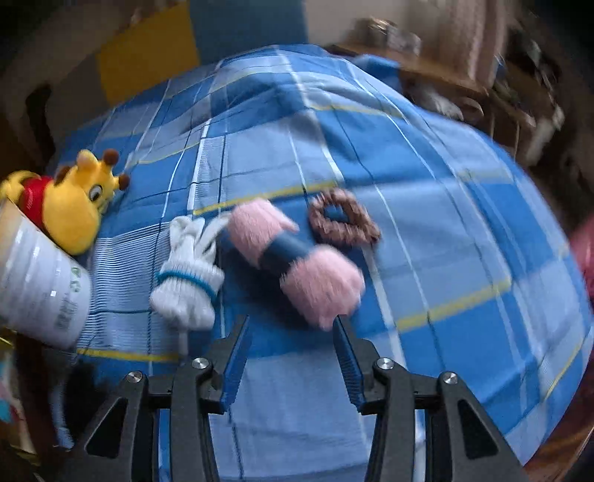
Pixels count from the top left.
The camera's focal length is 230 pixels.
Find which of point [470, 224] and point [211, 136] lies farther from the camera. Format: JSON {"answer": "point [211, 136]"}
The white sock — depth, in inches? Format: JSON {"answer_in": 6.0}
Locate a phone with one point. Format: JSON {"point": null}
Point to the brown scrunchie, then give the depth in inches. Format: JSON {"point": [345, 219], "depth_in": 8.2}
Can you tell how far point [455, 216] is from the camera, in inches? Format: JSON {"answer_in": 8.1}
